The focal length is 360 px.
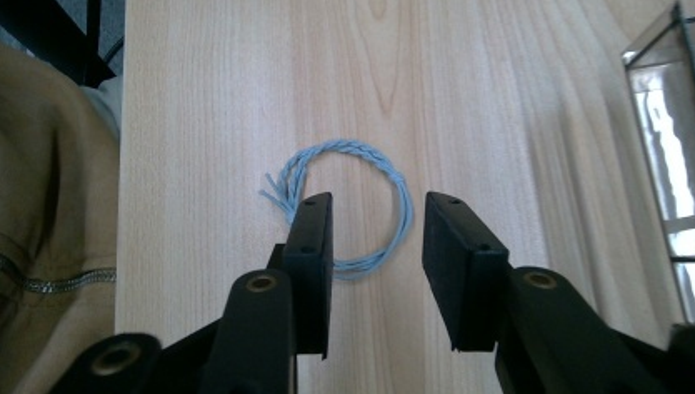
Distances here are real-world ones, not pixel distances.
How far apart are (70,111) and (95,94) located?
0.157ft

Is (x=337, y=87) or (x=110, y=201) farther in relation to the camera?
(x=110, y=201)

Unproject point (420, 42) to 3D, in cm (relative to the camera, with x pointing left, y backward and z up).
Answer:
(-3.4, -17.0, 7.2)

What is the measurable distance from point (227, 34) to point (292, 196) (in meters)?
0.088

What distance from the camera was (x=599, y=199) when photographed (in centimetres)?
15.3

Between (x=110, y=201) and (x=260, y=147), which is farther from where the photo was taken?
(x=110, y=201)

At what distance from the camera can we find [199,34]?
176 mm

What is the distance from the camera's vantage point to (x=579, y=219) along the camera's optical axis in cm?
15.2

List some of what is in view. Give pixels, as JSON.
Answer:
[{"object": "light blue twisted cord ring", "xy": [352, 207]}]

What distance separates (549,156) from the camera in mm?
157

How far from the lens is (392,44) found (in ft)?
0.558

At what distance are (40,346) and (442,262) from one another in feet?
0.689

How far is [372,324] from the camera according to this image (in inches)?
5.86

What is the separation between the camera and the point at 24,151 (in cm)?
19.1

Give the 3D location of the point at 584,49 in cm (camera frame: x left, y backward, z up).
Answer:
(-10.9, -16.5, 6.8)

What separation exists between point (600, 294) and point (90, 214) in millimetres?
253

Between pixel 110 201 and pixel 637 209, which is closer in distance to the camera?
pixel 637 209

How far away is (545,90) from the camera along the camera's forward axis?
0.533 feet
